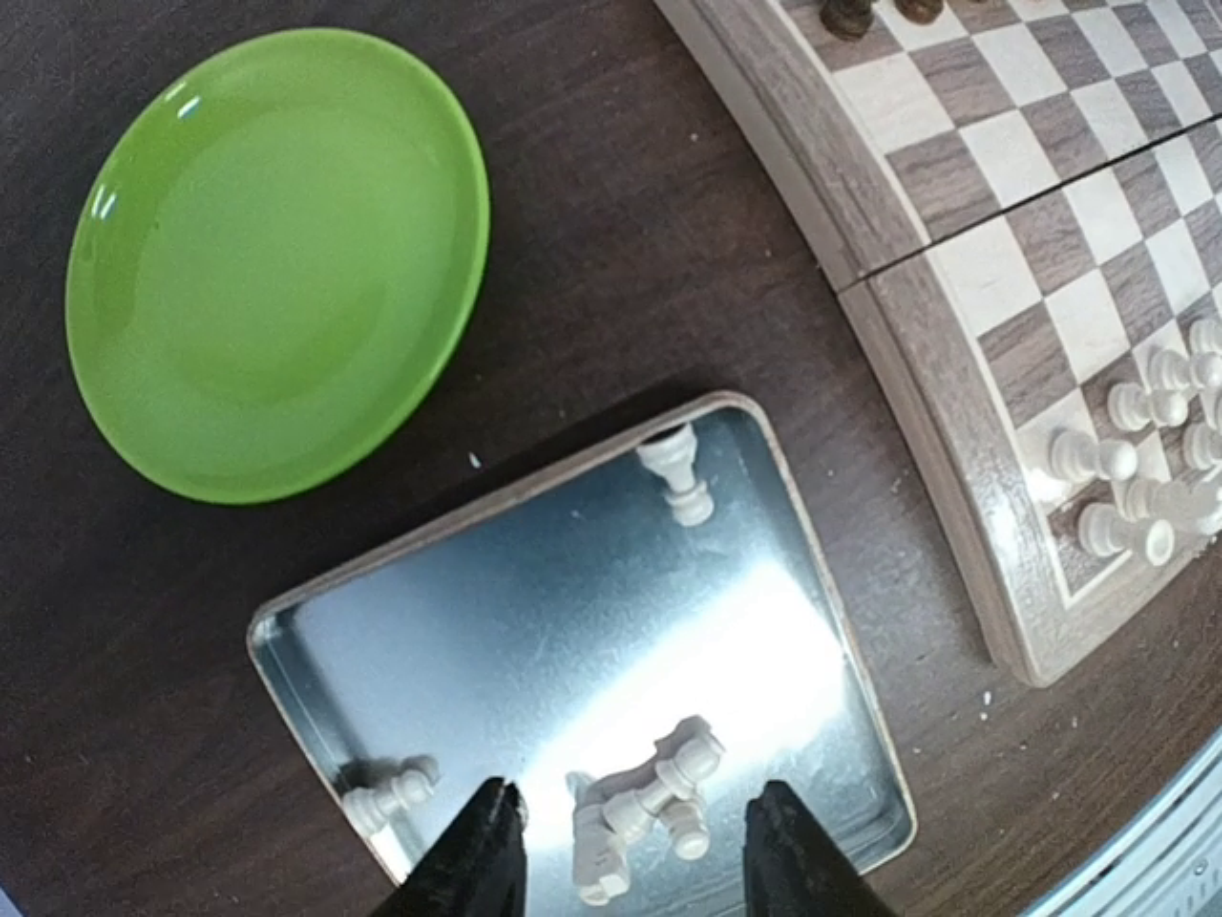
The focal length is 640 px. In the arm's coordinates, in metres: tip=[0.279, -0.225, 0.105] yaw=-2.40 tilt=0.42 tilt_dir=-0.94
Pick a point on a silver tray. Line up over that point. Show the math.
Silver tray: pixel (541, 631)
Where the gripper would land: (620, 655)
Gap right in the image ~ -0.023 m
Gap up in the image ~ 0.007 m
Image right, in the arm's axes = (cos(yaw), sin(yaw)) = (cos(-2.40), sin(-2.40)) = (-0.737, -0.675)
Image up, in the arm's axes = (-sin(yaw), cos(yaw)) = (0.675, -0.737)
Move = gap right * image right + gap up * image up = -0.023 * (-0.737, -0.675) + 0.007 * (0.675, -0.737) = (0.022, 0.010) m
Goal = tip + move = (0.279, -0.225) + (0.022, 0.010) = (0.301, -0.215) m
Length of the move = sqrt(0.022**2 + 0.010**2) = 0.024 m
Lined up before the move (within 0.02 m)? 0.024 >= 0.02, so no
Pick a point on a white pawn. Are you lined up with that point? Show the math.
White pawn: pixel (1104, 533)
Where the gripper would land: (620, 655)
Gap right in the image ~ 0.146 m
Gap up in the image ~ 0.036 m
Image right, in the arm's axes = (cos(yaw), sin(yaw)) = (cos(-2.40), sin(-2.40)) = (-0.737, -0.675)
Image up, in the arm's axes = (-sin(yaw), cos(yaw)) = (0.675, -0.737)
Move = gap right * image right + gap up * image up = 0.146 * (-0.737, -0.675) + 0.036 * (0.675, -0.737) = (-0.083, -0.125) m
Goal = tip + move = (0.279, -0.225) + (-0.083, -0.125) = (0.196, -0.350) m
Length of the move = sqrt((-0.083)**2 + (-0.125)**2) = 0.150 m
Lined up (within 0.02 m)? 0.150 >= 0.02, so no
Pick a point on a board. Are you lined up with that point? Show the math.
Board: pixel (1041, 138)
Where the gripper would land: (620, 655)
Gap right in the image ~ 0.136 m
Gap up in the image ~ 0.164 m
Image right, in the arm's axes = (cos(yaw), sin(yaw)) = (cos(-2.40), sin(-2.40)) = (-0.737, -0.675)
Image up, in the arm's axes = (-sin(yaw), cos(yaw)) = (0.675, -0.737)
Move = gap right * image right + gap up * image up = 0.136 * (-0.737, -0.675) + 0.164 * (0.675, -0.737) = (0.010, -0.213) m
Goal = tip + move = (0.279, -0.225) + (0.010, -0.213) = (0.289, -0.438) m
Length of the move = sqrt(0.010**2 + (-0.213)**2) = 0.213 m
Lined up (within 0.02 m)? 0.213 >= 0.02, so no
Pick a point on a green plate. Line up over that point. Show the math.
Green plate: pixel (281, 239)
Where the gripper would land: (620, 655)
Gap right in the image ~ -0.105 m
Gap up in the image ~ 0.125 m
Image right, in the arm's axes = (cos(yaw), sin(yaw)) = (cos(-2.40), sin(-2.40)) = (-0.737, -0.675)
Image up, in the arm's axes = (-sin(yaw), cos(yaw)) = (0.675, -0.737)
Move = gap right * image right + gap up * image up = -0.105 * (-0.737, -0.675) + 0.125 * (0.675, -0.737) = (0.162, -0.021) m
Goal = tip + move = (0.279, -0.225) + (0.162, -0.021) = (0.441, -0.246) m
Length of the move = sqrt(0.162**2 + (-0.021)**2) = 0.163 m
Lined up before the move (within 0.02 m)? 0.163 >= 0.02, so no
